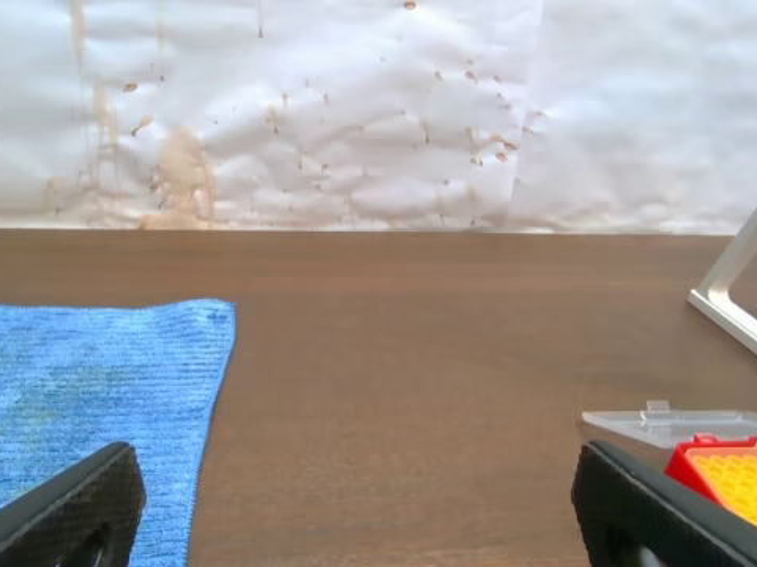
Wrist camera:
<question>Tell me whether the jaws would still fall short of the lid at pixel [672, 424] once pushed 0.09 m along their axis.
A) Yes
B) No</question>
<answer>A</answer>
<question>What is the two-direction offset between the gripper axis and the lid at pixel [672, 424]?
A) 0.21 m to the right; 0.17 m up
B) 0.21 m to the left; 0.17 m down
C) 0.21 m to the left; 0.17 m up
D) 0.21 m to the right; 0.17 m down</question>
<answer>D</answer>
